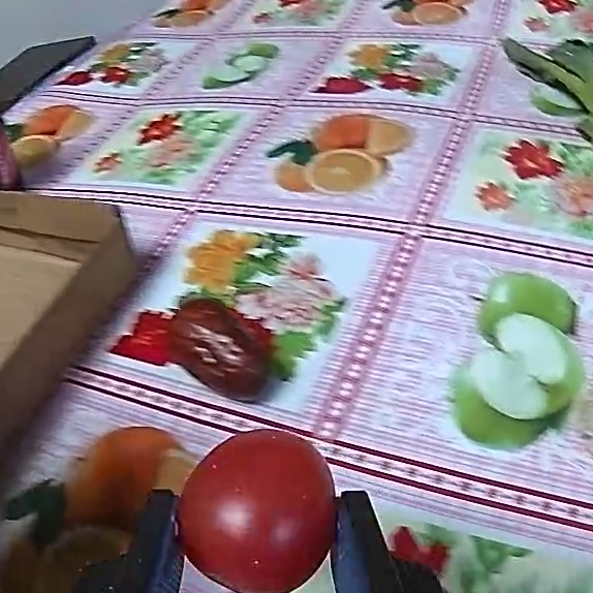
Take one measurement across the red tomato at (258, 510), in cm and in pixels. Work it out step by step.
True size ≈ 3.1 cm
Endpoints: (232, 590), (284, 433)
Size in pixels = √((284 - 232)² + (590 - 433)²) = 165 px
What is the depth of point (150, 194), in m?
0.363
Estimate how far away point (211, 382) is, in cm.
23.9
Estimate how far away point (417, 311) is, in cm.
25.5
